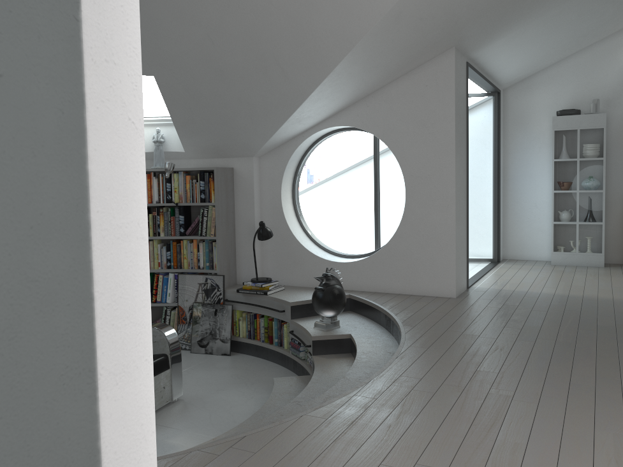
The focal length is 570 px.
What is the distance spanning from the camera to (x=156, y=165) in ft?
21.1

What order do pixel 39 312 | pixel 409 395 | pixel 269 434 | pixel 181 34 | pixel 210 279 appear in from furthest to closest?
pixel 210 279, pixel 181 34, pixel 409 395, pixel 269 434, pixel 39 312

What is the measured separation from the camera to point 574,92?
7.65 metres

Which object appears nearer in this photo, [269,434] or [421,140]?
[269,434]

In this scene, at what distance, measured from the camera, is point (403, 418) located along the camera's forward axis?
2.80 m

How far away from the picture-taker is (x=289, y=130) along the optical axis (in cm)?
594

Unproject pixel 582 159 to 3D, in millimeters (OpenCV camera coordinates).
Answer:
(3543, -967, 7335)

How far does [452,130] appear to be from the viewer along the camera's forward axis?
547cm

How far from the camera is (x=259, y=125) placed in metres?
5.78

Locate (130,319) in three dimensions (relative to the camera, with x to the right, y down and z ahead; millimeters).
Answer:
(-393, 187, 1236)

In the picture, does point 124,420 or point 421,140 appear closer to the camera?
point 124,420

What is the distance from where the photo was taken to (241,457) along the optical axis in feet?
8.01

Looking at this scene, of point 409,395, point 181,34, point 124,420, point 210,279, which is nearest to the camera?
point 124,420

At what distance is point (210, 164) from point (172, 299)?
5.35ft

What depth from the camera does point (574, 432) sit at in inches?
102

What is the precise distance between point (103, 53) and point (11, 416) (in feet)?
2.33

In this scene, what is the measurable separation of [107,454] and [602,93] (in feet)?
26.2

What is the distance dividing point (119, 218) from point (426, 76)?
485 cm

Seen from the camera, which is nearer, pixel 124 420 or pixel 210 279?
pixel 124 420

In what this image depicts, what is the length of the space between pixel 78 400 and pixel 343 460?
1.54 meters

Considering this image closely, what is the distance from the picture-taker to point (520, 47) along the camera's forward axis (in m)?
6.30

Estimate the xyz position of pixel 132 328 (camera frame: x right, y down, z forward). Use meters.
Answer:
(-0.39, 0.21, 1.24)

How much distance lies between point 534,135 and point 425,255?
11.1 feet
